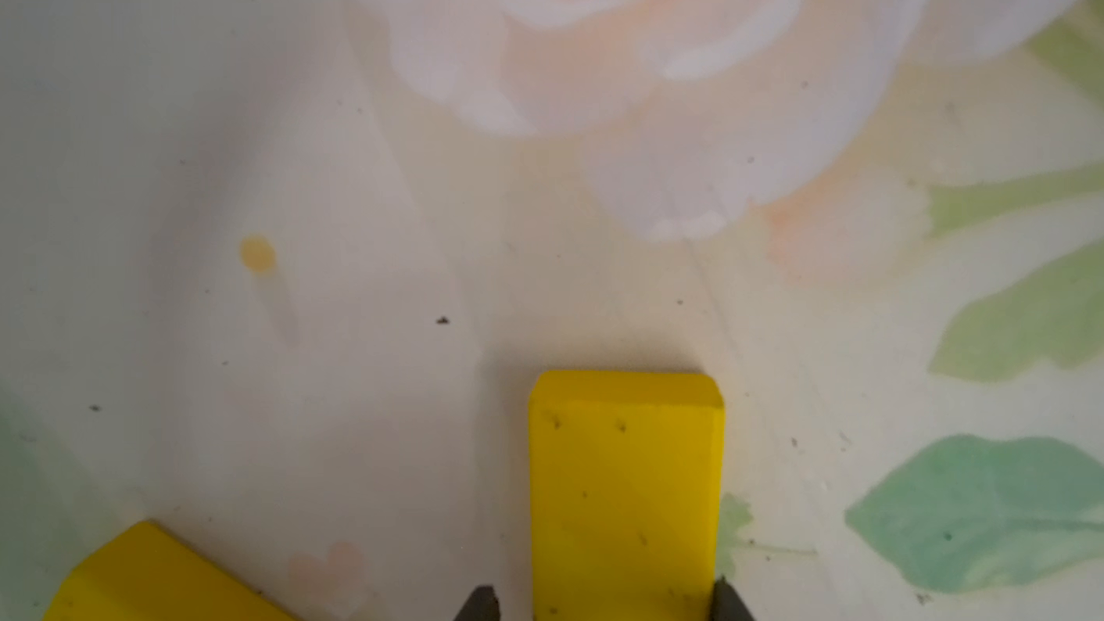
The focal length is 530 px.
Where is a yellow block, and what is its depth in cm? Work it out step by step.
Location: (626, 434)
Edges: (533, 587), (711, 587)
Apparent size = 711 - 533 = 178 px
Real size ≈ 2.9 cm
Distance = focal length · real size / apparent size = 530 · 2.9 / 178 = 8.6 cm
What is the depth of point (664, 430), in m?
0.080
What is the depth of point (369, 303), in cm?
9.4
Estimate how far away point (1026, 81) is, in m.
0.081
